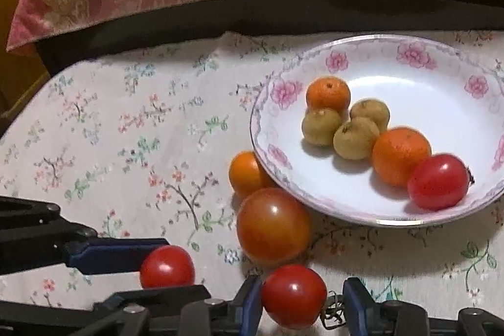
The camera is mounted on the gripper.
[INFO] the red tomato at x=293, y=292 breadth (centimeters): 2.5
[INFO] the white plate depth (from camera) (centimeters): 24.2
